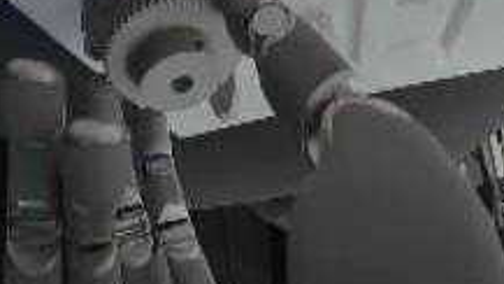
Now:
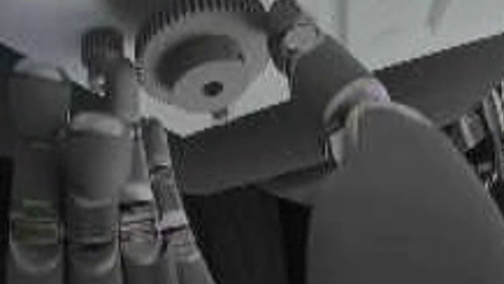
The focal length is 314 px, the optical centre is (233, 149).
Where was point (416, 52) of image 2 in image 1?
[428, 74]
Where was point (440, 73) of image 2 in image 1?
[448, 102]
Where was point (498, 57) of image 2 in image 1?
[502, 98]
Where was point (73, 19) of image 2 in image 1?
out of view
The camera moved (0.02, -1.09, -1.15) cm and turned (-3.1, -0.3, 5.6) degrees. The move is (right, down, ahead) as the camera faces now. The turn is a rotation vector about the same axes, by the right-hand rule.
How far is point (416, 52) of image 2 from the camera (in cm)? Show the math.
In image 1: (428, 74)
Lens distortion: too large to triangulate
Depth ≈ 22.2 cm
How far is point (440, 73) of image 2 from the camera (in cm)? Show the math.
In image 1: (448, 102)
Lens distortion: too large to triangulate
Depth ≈ 28.3 cm
